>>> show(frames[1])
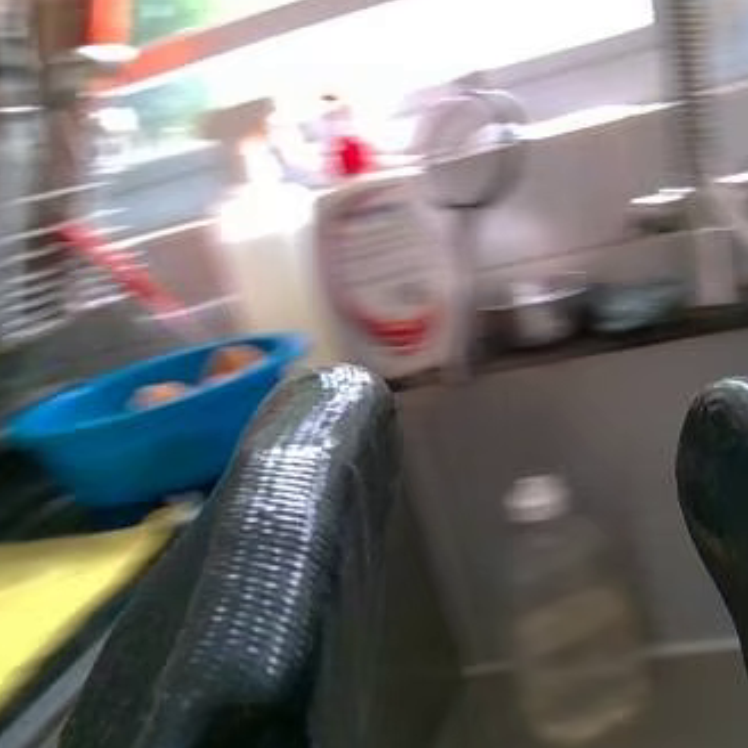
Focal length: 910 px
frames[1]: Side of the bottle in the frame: right.
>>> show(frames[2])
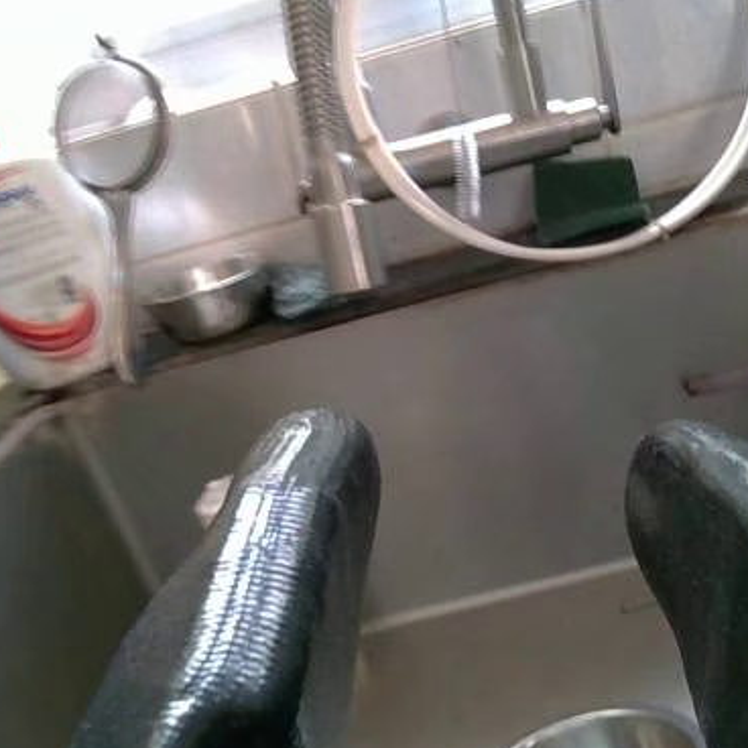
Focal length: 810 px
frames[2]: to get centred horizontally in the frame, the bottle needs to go right.
